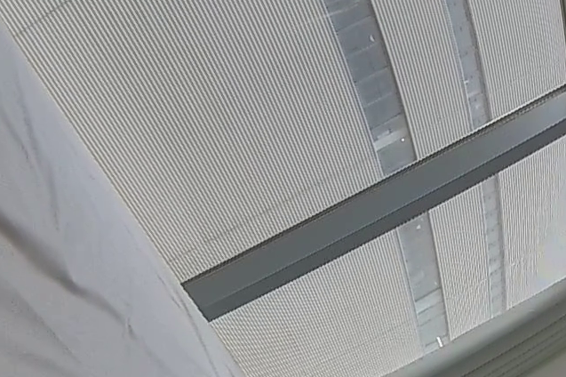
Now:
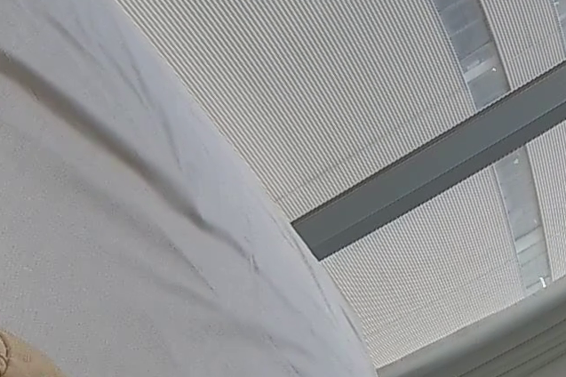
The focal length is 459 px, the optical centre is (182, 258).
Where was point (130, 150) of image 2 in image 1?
[1, 213]
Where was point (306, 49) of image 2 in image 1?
[207, 115]
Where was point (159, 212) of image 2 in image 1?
[24, 277]
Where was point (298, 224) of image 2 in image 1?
[191, 283]
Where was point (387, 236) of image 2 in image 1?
[278, 301]
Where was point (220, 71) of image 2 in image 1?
[122, 130]
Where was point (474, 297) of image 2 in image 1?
[362, 360]
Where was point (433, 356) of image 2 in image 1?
out of view
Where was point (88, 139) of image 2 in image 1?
out of view
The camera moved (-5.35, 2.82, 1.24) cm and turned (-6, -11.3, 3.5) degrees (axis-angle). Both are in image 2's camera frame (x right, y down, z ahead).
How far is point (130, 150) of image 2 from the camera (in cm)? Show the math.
In image 1: (1, 213)
Lens distortion: too large to triangulate
Depth by eye ≈ 55.3 cm
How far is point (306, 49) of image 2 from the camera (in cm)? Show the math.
In image 1: (207, 115)
Lens distortion: too large to triangulate
Depth by eye ≈ 116.1 cm
